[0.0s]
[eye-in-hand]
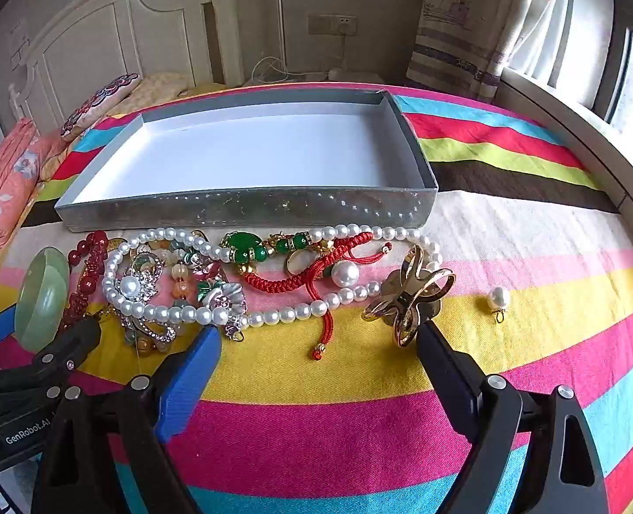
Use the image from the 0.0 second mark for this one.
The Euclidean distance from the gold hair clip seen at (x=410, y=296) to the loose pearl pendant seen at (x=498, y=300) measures 5.3 cm.
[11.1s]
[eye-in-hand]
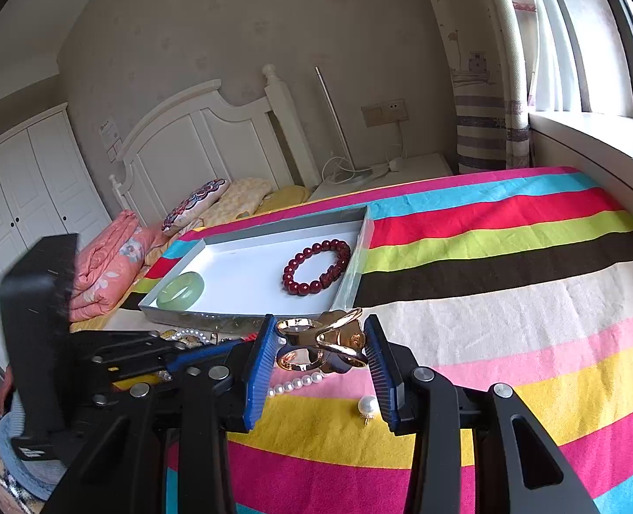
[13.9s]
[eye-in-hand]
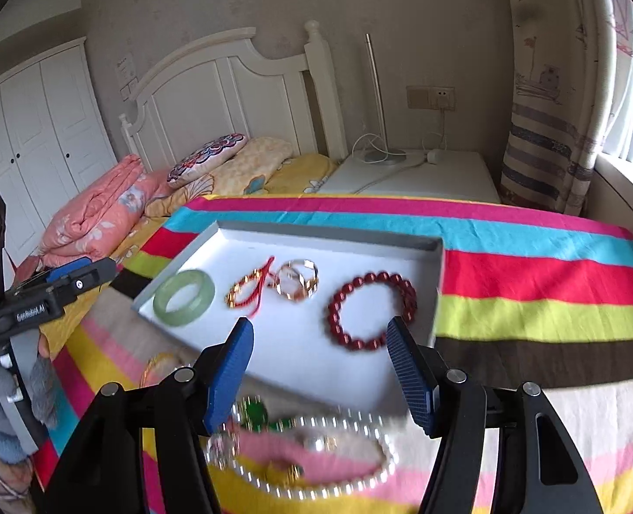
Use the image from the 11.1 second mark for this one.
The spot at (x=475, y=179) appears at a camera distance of 34.2 cm.
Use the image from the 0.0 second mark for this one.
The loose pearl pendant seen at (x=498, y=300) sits 11.5 cm from the camera.
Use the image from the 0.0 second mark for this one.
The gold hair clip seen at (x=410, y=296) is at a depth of 11.4 cm.
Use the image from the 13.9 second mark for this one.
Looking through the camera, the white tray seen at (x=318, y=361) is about 19.5 cm away.
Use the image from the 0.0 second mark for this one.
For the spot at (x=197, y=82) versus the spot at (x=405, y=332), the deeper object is the spot at (x=197, y=82).
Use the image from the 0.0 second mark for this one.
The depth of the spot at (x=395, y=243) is 15.0 cm.
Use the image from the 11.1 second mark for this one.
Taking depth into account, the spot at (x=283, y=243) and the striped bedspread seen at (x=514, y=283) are 28.7 cm apart.
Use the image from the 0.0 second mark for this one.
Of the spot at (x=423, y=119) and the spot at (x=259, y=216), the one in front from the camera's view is the spot at (x=259, y=216).
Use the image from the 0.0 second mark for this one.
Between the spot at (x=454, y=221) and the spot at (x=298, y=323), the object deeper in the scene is the spot at (x=454, y=221).
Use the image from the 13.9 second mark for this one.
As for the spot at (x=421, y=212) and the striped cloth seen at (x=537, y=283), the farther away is the spot at (x=421, y=212).
